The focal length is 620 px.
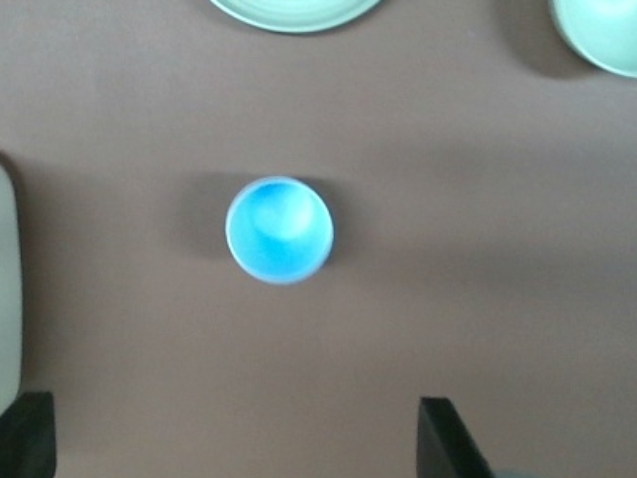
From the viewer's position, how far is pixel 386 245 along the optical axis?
0.540 meters

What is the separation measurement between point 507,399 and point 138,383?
0.336 metres

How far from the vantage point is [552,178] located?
53.0 centimetres

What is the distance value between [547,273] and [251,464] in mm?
320

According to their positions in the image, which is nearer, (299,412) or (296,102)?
(296,102)

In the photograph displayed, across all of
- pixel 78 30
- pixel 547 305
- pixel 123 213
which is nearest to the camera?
pixel 78 30

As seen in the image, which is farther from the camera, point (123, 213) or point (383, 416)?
point (383, 416)

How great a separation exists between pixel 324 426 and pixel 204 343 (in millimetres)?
136

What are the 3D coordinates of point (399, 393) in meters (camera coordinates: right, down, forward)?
(0.072, 0.139, 0.575)

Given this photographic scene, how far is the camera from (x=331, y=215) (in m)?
0.531

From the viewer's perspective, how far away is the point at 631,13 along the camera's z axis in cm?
48.6

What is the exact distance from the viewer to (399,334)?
0.561m

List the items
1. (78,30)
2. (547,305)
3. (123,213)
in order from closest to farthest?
(78,30)
(123,213)
(547,305)

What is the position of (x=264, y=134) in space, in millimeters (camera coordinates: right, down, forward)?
(-46, -88, 512)

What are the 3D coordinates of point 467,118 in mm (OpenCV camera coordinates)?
(124, -101, 515)

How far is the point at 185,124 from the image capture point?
1.665ft

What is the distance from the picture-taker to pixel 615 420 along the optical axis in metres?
0.588

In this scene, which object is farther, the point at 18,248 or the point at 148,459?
the point at 148,459

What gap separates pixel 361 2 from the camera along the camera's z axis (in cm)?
47.3

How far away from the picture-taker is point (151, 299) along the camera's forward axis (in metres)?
0.545

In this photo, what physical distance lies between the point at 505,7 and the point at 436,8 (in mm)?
56

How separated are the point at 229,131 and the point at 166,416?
0.271 meters

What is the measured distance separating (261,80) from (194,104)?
0.059m
